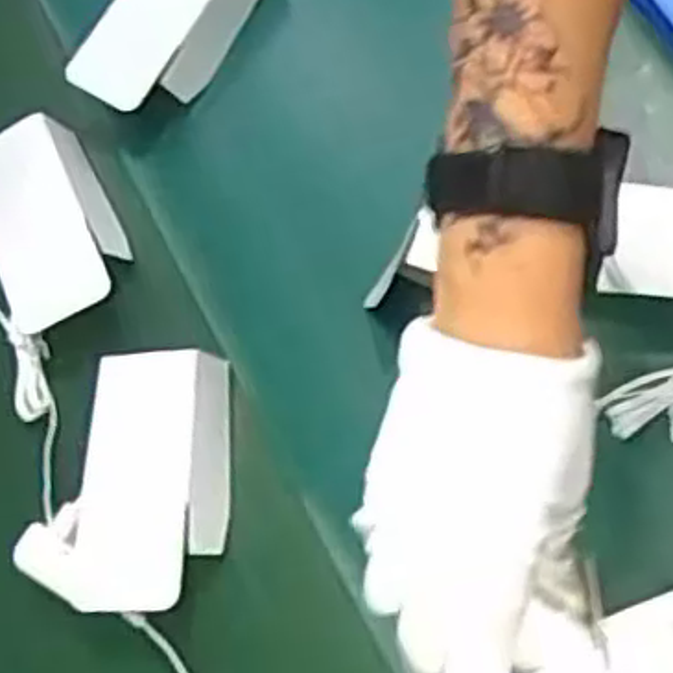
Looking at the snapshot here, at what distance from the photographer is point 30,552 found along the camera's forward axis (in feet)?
2.153

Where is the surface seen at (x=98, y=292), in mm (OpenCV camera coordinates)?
(-148, -30, 687)

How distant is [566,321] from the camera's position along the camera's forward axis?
0.333 meters

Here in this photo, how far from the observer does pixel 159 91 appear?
72.0 cm

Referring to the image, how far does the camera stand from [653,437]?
58.9 centimetres

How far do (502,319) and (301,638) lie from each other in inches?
13.27

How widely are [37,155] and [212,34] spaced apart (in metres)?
0.142

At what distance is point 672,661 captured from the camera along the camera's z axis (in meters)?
0.546

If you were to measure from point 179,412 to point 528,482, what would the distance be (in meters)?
0.338

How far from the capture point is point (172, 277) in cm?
71.3

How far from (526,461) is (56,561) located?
15.17 inches

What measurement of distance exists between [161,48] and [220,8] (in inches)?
1.96

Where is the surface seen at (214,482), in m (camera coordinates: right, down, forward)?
(-0.070, 0.083, 0.648)

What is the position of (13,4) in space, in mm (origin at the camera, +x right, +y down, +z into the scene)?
(-253, -262, 837)

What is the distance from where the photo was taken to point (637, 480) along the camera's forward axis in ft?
1.941

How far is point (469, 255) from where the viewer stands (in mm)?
342

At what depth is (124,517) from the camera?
644 mm

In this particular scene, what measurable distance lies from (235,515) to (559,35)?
402 mm
